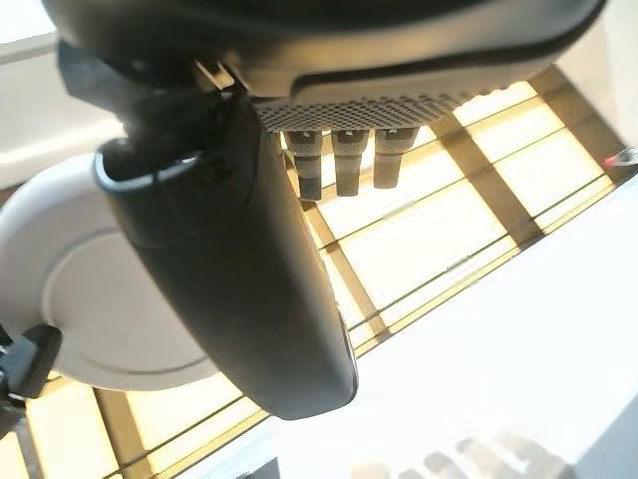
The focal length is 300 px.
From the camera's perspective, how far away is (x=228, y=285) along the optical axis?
57 mm

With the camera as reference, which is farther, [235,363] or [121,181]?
[235,363]

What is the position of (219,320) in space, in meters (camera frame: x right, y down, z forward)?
(-0.020, 0.015, 0.062)

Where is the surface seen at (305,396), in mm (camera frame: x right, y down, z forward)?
(-4, 43, 87)

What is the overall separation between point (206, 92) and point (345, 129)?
1.90 inches

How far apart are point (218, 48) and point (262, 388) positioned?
7.6 cm

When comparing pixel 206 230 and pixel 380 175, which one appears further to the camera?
pixel 380 175

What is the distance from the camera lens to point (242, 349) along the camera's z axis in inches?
2.69

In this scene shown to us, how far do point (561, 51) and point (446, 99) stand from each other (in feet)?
0.067

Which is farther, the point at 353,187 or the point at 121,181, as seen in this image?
the point at 353,187

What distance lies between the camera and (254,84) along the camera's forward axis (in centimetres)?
5.5

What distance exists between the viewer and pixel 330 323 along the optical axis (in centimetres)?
7.9

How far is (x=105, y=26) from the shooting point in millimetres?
42

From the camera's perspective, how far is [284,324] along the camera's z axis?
6.7 centimetres

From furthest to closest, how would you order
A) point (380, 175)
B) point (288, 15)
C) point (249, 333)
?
point (380, 175) → point (249, 333) → point (288, 15)

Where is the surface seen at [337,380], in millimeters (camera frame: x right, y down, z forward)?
(6, 39, 90)

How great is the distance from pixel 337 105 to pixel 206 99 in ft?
0.102

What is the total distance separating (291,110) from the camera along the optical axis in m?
0.069

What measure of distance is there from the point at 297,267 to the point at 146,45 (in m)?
0.044

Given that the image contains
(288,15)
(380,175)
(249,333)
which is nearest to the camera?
(288,15)

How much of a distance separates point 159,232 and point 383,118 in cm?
6.0

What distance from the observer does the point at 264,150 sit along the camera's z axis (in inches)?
2.14

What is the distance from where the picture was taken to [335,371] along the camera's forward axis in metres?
0.087
